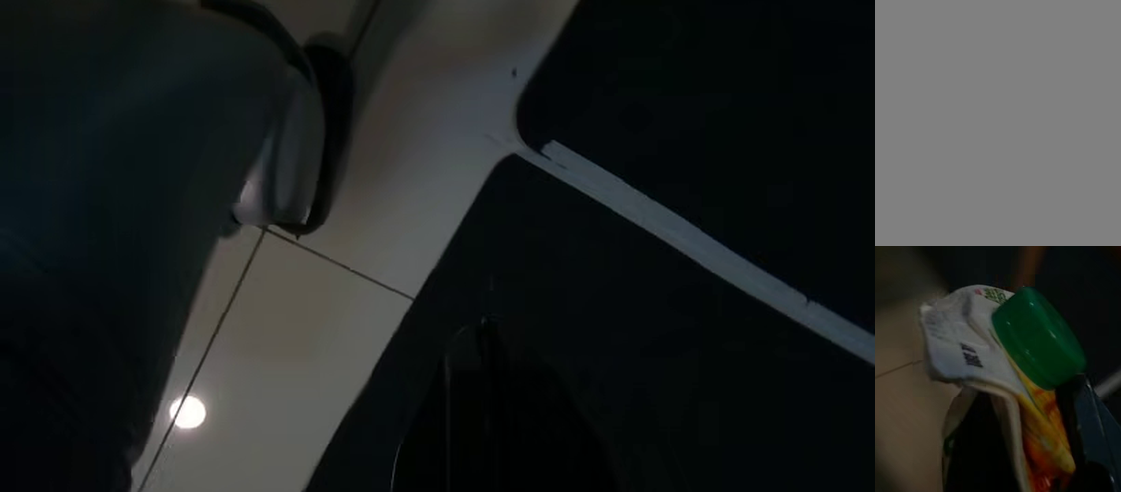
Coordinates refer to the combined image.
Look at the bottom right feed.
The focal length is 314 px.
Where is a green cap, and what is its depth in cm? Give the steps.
Pixel: (1037, 335)
Edges: (1009, 300), (1068, 379)
Apparent size = sqrt((1068 - 1009)^2 + (379 - 300)^2) = 99 px
True size ≈ 2.4 cm
Depth = focal length * true size / apparent size = 314 * 2.4 / 99 = 7.6 cm
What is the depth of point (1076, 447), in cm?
6.5
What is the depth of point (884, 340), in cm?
87.5
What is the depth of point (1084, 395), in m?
0.075
